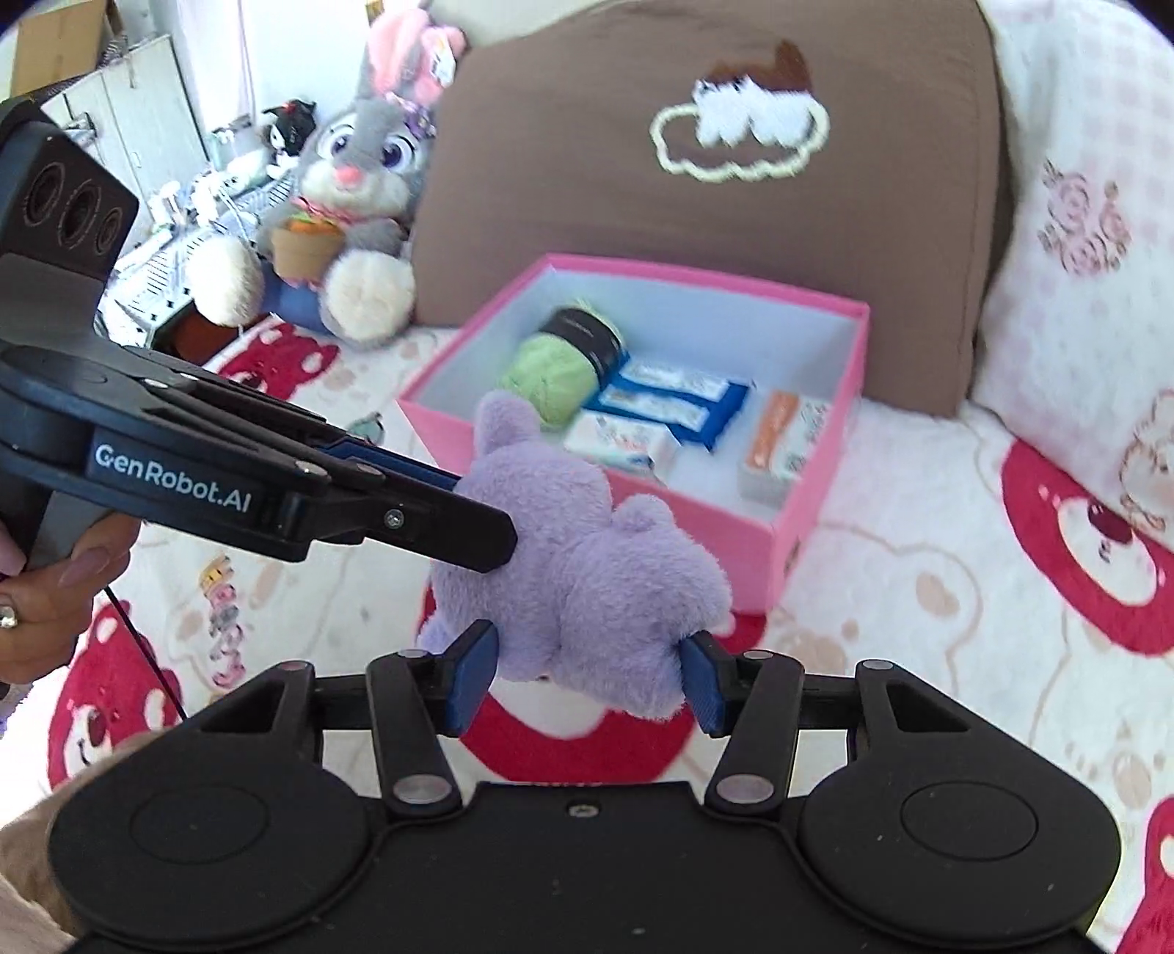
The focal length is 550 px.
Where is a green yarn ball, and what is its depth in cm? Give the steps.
Position in the image: (551, 370)
Edge pixels: (531, 335), (595, 394)
Span in the image = √((595 - 531)² + (394 - 335)²) = 87 px
Physical span ≈ 7.4 cm
Distance = focal length · physical span / span in the image = 550 · 7.4 / 87 = 46.8 cm
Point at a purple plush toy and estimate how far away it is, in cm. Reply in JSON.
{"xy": [587, 573], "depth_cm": 13.7}
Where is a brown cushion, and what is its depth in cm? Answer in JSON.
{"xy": [698, 243], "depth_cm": 39.8}
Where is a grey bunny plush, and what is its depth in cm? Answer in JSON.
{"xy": [360, 191], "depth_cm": 56.1}
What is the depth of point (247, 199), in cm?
97.6
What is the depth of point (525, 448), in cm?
15.8
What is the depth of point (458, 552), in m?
0.140
